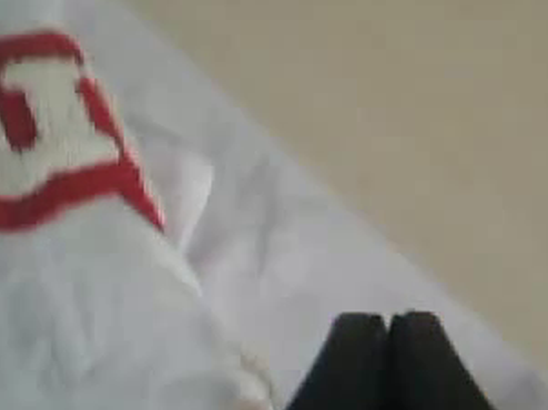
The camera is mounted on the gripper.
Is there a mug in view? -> No, there isn't one.
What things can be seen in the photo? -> White cloth with a red design, a beige surface, and dark gripper tips.
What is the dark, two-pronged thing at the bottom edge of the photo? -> The gripper's fingers.
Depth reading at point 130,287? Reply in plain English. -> Maybe 31.9 cm.
